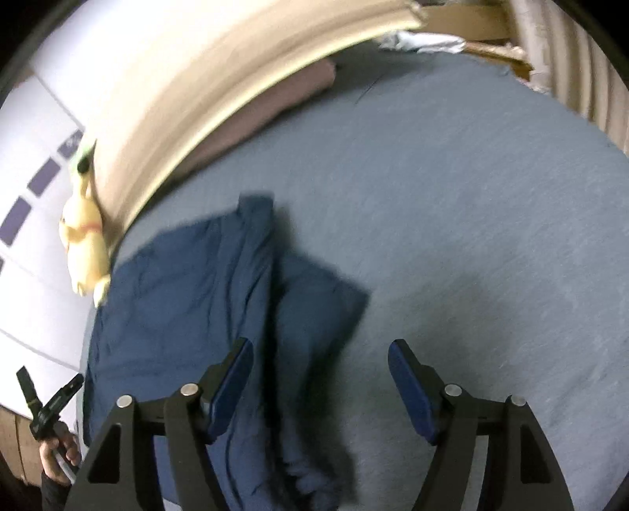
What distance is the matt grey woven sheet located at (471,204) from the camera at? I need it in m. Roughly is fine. around 0.17 m
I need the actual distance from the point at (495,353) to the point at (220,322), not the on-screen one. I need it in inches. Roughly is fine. around 8 in
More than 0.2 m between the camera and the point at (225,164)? yes
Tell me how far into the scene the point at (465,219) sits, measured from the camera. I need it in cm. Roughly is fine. around 17 cm
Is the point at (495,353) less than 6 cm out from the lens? no
